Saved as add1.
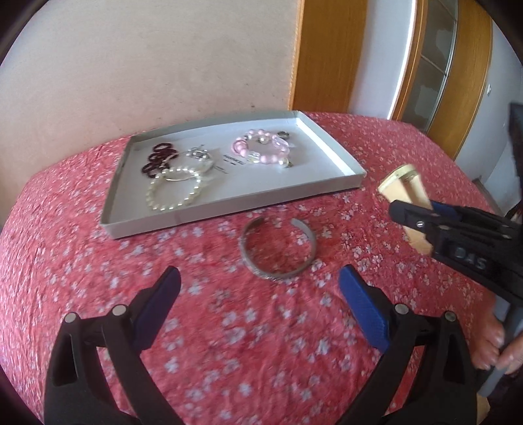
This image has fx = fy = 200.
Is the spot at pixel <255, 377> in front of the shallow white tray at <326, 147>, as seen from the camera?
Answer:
yes
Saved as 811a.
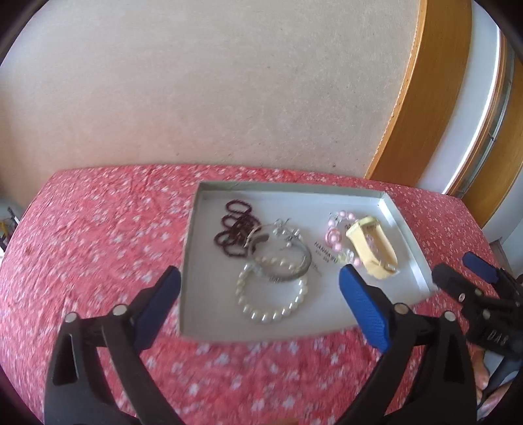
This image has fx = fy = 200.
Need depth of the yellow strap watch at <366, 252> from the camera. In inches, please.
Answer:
8.0 inches
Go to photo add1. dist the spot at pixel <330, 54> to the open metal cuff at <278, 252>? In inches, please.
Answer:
16.4 inches
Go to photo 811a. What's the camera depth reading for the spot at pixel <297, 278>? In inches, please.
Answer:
8.0 inches
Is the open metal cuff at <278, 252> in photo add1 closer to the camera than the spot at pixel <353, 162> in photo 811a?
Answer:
yes
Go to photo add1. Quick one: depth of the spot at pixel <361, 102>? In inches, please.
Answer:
16.9 inches
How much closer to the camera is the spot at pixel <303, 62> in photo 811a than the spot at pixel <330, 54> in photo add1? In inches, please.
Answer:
3.3 inches
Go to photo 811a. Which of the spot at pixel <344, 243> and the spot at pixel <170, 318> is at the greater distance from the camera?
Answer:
the spot at pixel <344, 243>
